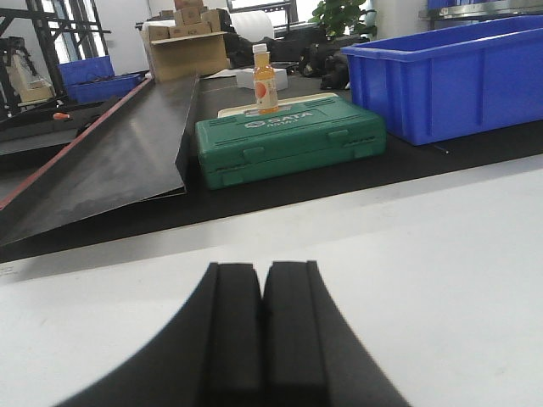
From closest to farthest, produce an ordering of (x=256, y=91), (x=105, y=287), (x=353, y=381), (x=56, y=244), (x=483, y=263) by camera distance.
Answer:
(x=353, y=381), (x=483, y=263), (x=105, y=287), (x=56, y=244), (x=256, y=91)

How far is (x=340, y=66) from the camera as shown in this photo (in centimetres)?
148.8

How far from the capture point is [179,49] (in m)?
2.56

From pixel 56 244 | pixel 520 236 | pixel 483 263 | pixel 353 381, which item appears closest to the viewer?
pixel 353 381

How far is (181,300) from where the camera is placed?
1.699 feet

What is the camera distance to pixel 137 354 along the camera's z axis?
84 mm

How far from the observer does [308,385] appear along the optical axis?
0.07 metres

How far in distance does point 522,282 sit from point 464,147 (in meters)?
0.38

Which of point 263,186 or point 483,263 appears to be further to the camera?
point 263,186

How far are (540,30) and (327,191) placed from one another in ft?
1.49

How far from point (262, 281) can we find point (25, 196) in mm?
494

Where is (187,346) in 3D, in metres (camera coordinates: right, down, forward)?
(-0.015, 0.031, 0.081)

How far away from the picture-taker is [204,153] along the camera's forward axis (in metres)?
0.72

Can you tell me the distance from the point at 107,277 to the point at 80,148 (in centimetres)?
59.0

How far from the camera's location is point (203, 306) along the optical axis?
95 mm

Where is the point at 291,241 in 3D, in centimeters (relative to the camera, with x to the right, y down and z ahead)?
(4.2, 8.1, 61.2)

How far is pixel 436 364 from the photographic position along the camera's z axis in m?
0.37

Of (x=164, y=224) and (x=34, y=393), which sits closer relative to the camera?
(x=34, y=393)

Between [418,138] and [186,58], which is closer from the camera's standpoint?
[418,138]

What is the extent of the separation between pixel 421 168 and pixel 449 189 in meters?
0.08

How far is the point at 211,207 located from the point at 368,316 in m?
0.36

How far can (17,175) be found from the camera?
1.47 meters

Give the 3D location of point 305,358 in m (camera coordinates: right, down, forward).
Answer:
(0.008, 0.032, 0.079)
